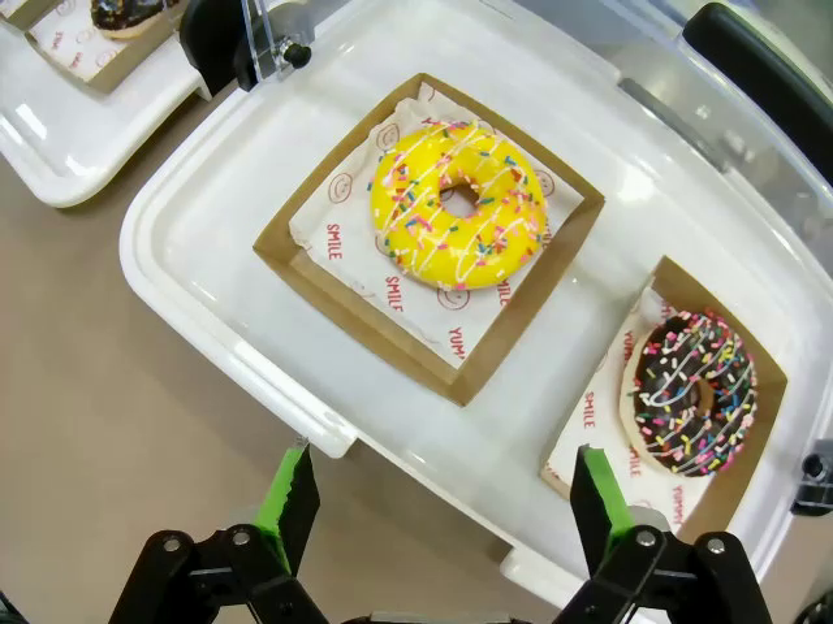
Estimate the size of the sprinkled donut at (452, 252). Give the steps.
Real size ≈ 9.0 cm
Edges: (371, 206), (544, 206)
Size in pixels = 544 - 371 = 173 px
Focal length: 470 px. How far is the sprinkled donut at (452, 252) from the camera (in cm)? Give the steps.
Depth = focal length · real size / size in pixels = 470 · 9.0 / 173 = 24.5 cm
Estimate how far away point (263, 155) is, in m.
0.252
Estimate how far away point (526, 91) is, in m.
0.281
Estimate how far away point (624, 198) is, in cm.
27.6
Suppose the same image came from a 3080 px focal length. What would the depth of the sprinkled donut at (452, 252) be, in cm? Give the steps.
Depth = focal length · real size / size in pixels = 3080 · 9.0 / 173 = 160.2 cm
